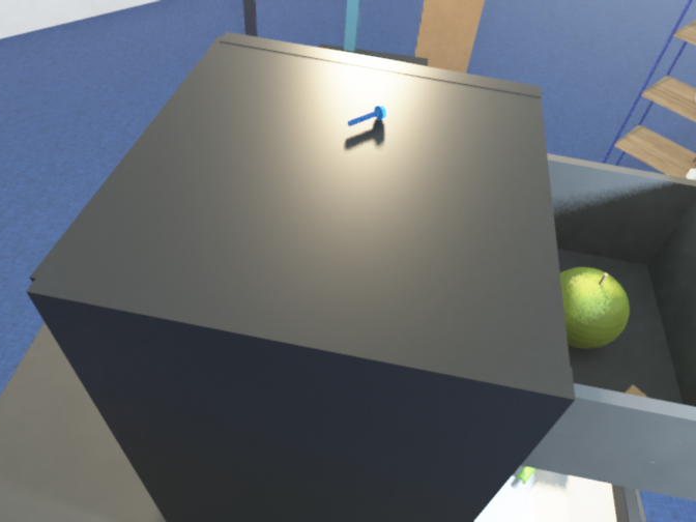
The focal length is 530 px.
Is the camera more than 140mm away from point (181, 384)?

Yes

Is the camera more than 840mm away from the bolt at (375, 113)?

No

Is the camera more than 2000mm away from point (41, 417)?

No

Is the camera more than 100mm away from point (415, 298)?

Yes

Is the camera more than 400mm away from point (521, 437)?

No

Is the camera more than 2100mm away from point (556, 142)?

Yes

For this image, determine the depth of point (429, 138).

340mm

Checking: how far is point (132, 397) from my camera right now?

301mm

